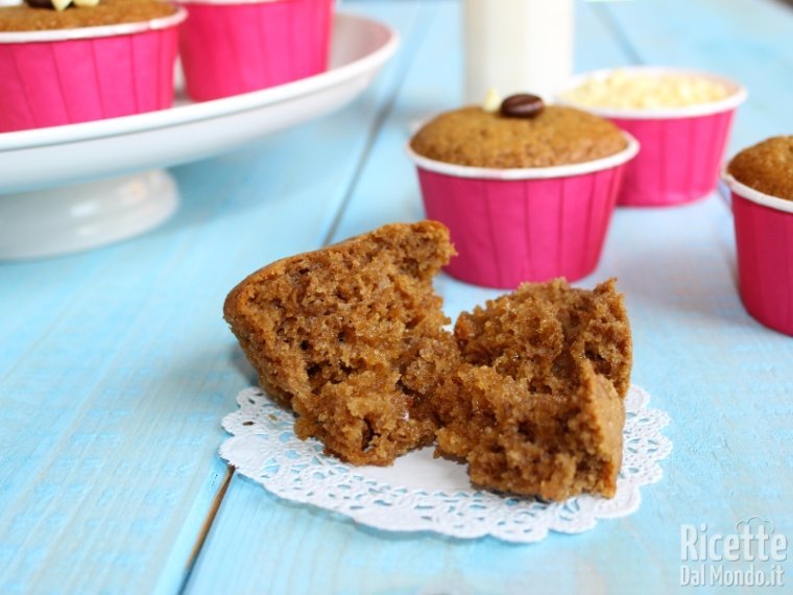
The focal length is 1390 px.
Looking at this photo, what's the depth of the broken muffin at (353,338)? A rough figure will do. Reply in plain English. I'd say 33 centimetres.
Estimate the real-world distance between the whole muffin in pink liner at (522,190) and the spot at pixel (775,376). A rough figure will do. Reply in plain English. roughly 9 centimetres
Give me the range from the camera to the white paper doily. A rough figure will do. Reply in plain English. Looks like 31 centimetres.
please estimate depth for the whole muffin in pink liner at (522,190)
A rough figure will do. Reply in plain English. Somewhere near 39 centimetres.
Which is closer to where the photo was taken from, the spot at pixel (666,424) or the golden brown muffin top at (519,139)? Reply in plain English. The spot at pixel (666,424) is in front.
